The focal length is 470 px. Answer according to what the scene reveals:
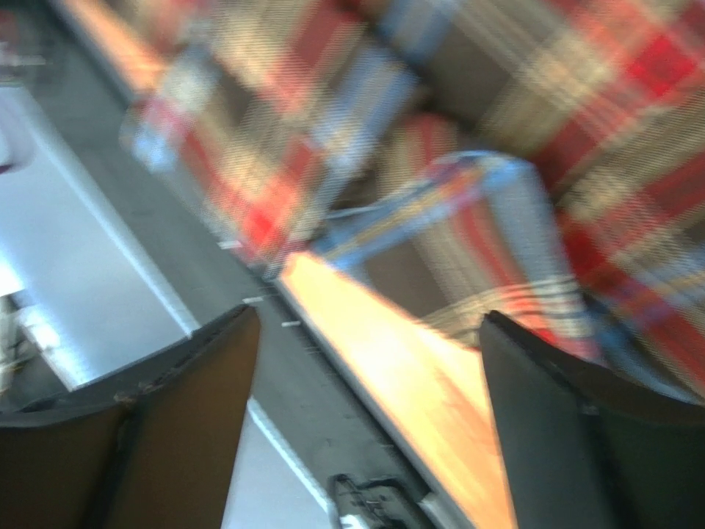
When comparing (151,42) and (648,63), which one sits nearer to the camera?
(648,63)

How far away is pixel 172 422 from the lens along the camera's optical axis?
8.9 cm

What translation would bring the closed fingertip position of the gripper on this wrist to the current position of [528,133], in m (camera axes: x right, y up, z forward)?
(0.066, 0.070, 0.039)

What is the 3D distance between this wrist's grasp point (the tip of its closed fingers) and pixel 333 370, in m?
0.195

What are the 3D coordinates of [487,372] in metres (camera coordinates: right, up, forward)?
(0.040, -0.031, 0.137)

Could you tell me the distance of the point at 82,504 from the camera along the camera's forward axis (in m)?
0.065

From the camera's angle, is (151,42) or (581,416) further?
(151,42)

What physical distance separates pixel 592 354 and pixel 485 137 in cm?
10.9

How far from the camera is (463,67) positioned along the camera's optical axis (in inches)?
7.58

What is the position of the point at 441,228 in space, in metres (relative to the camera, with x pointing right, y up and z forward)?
(0.044, 0.018, 0.230)

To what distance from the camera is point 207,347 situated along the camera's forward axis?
108 millimetres

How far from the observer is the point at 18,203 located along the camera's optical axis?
54.2 cm

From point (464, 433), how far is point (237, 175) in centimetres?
20.6

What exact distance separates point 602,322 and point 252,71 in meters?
0.216

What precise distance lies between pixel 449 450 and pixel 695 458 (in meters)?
0.269

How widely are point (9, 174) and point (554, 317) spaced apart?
1.864 feet

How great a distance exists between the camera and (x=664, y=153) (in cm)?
16.3

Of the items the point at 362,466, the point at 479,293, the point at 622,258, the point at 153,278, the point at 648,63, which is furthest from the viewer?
the point at 153,278

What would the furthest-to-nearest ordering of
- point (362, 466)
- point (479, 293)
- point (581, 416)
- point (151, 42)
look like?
point (362, 466)
point (151, 42)
point (479, 293)
point (581, 416)

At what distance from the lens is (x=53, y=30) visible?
0.358 m

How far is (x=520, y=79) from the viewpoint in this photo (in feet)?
0.596

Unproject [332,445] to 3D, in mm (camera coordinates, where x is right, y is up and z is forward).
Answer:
(-15, -142, 371)

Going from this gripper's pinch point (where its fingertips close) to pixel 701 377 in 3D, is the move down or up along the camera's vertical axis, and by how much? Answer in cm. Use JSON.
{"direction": "down", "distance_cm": 3.0}

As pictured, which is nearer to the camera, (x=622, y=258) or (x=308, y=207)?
(x=622, y=258)

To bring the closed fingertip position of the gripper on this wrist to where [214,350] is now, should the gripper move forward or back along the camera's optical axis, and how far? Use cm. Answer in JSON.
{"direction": "back", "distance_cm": 3.9}

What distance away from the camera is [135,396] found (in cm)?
8.0

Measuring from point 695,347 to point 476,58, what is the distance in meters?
0.146
